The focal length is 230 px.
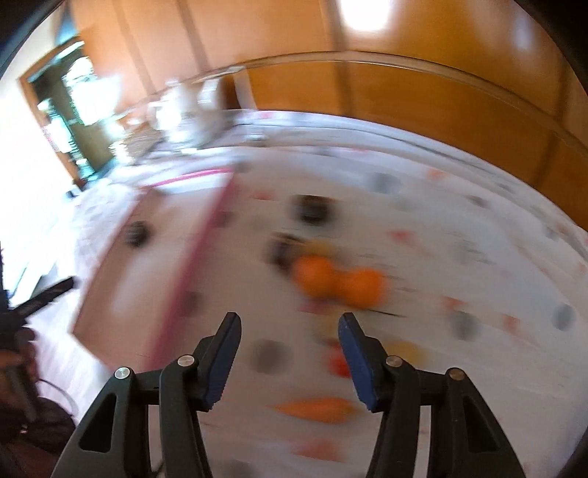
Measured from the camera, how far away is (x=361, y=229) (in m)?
0.247

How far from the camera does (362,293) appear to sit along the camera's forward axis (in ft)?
0.570

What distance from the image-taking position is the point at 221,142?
449mm

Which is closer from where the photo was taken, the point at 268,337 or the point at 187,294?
the point at 268,337

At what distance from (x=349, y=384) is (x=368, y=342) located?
0.102 metres

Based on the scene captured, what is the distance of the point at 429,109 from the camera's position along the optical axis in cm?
25.9

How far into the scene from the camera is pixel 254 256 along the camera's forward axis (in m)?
0.246

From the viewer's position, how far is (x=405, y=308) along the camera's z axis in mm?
186

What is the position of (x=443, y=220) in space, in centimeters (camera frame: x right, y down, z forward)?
(19.2, -4.5, 23.1)

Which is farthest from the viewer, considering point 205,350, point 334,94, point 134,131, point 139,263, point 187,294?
point 134,131

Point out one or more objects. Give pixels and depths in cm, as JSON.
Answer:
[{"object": "oranges", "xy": [343, 283], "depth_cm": 18.4}]

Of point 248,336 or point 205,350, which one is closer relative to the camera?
point 205,350

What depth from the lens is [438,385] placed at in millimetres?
56

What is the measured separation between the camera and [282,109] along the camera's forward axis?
431 millimetres

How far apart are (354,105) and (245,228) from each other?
311 mm

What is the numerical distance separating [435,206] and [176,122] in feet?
1.718

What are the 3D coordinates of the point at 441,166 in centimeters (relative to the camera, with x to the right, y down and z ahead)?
(23.2, -13.7, 26.6)

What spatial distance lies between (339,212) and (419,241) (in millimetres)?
101
